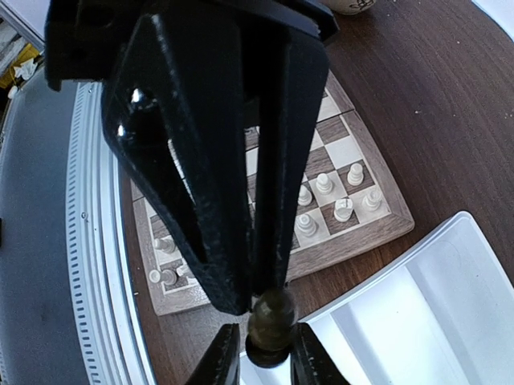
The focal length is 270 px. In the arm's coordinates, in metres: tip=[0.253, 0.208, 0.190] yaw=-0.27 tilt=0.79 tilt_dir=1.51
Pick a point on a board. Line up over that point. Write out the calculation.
Board: at (343, 143)
Spot straight below the gripper: (265, 336)
Offset right in the picture ≈ 0.054 m
Offset up in the picture ≈ 0.159 m
Picture right, in the arm's axes = (cos(yaw), sin(yaw)) = (cos(-0.27), sin(-0.27)) = (0.964, -0.267)
Picture up, in the arm's axes = (-sin(yaw), cos(yaw)) = (0.267, 0.964)
Move = offset right * picture right + offset up * picture up = 0.054 * (0.964, -0.267) + 0.159 * (0.267, 0.964) = (0.095, 0.139) m
New position = tip + move = (0.253, 0.208) + (0.095, 0.139) = (0.348, 0.347) m
Length of the move = sqrt(0.095^2 + 0.139^2) = 0.168 m
Lined up before the move (within 0.02 m)? 0.168 >= 0.02, so no
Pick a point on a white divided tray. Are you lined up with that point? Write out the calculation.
White divided tray: at (429, 321)
Spot straight below the gripper: (265, 336)
Offset right in the picture ≈ 0.130 m
Offset up in the picture ≈ -0.030 m (as if seen from straight overhead; perspective puts the point's pixel above the landing spot)
Picture right, in the arm's axes = (cos(yaw), sin(yaw)) = (cos(-0.27), sin(-0.27)) = (0.964, -0.267)
Picture up, in the arm's axes = (-sin(yaw), cos(yaw)) = (0.267, 0.964)
Move = offset right * picture right + offset up * picture up = 0.130 * (0.964, -0.267) + (-0.030) * (0.267, 0.964) = (0.117, -0.064) m
New position = tip + move = (0.253, 0.208) + (0.117, -0.064) = (0.370, 0.144) m
Length of the move = sqrt(0.117^2 + (-0.064)^2) = 0.133 m
Lined up (within 0.02 m)? 0.133 >= 0.02, so no
